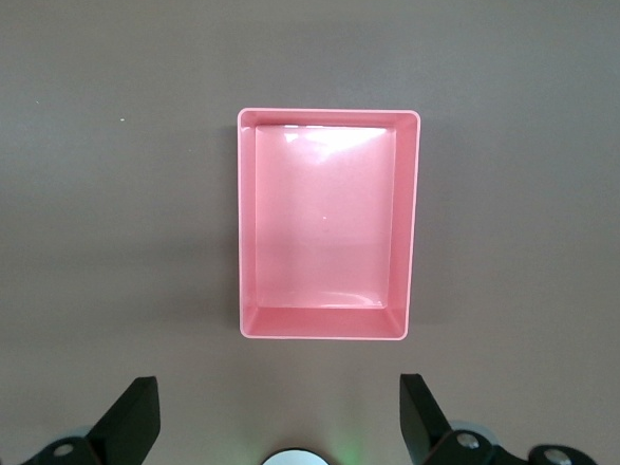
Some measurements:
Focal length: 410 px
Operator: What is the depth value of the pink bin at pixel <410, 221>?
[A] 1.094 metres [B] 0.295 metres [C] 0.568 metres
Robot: C
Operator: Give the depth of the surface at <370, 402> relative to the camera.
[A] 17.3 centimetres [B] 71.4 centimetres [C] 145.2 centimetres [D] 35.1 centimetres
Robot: B
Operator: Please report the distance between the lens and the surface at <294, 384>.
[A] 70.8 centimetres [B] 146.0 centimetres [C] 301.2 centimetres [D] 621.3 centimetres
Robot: A
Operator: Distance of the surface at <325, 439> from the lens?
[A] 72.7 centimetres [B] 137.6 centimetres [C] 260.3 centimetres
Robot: A
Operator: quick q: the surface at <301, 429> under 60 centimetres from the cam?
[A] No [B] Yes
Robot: A
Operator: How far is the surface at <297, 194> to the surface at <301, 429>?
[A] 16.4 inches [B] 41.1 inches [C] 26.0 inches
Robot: A
